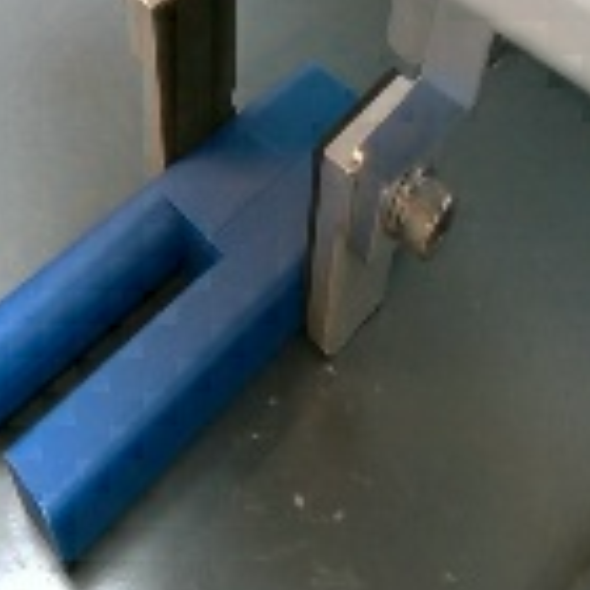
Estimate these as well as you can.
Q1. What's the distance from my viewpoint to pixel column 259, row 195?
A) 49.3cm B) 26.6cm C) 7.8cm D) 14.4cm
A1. D

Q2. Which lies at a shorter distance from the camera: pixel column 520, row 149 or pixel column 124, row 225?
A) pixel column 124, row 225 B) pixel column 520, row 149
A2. A

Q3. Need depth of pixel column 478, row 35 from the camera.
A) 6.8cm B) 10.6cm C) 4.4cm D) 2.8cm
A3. B

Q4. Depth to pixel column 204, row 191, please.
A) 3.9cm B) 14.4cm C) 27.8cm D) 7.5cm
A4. B

